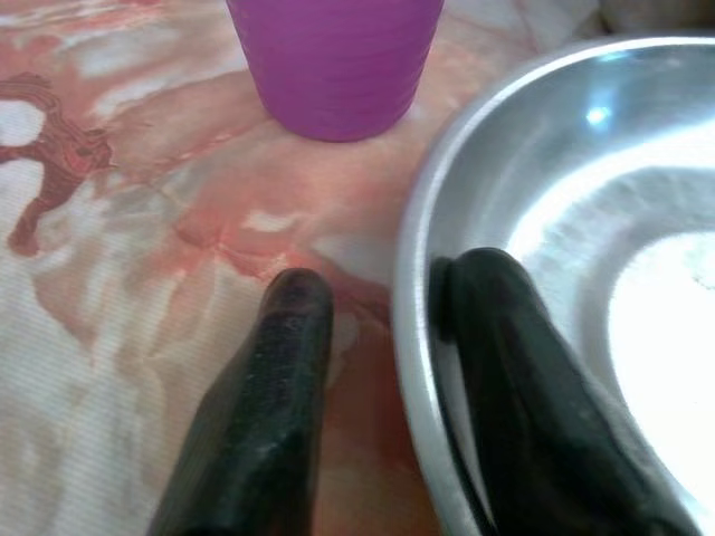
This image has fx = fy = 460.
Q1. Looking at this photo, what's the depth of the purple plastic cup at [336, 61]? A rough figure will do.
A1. About 120 mm.

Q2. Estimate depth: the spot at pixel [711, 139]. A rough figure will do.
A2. Its depth is about 129 mm.

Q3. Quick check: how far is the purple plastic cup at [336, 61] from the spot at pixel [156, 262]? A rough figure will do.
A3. My estimate is 74 mm.

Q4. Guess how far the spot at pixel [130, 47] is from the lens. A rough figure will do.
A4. Depth: 183 mm.

